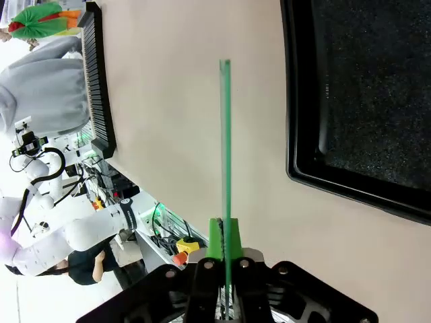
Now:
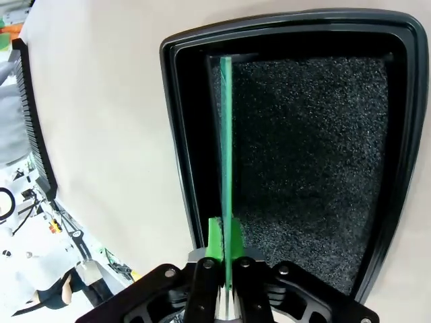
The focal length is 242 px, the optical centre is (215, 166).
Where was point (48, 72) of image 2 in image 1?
[127, 26]
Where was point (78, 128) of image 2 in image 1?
[158, 70]
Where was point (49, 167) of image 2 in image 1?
[110, 124]
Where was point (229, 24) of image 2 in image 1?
out of view
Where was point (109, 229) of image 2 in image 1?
[171, 177]
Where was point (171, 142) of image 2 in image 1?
[268, 55]
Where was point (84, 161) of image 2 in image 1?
[158, 104]
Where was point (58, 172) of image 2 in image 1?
[121, 129]
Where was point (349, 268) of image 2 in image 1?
out of view
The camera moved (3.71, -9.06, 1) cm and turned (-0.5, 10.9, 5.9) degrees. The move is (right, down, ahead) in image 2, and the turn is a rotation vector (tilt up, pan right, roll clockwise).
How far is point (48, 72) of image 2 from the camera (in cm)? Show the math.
In image 1: (127, 26)
Lens distortion: too large to triangulate
Depth by eye ≈ 36.9 cm
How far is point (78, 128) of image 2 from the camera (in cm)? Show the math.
In image 1: (158, 70)
Lens distortion: too large to triangulate
Depth by eye ≈ 34.1 cm
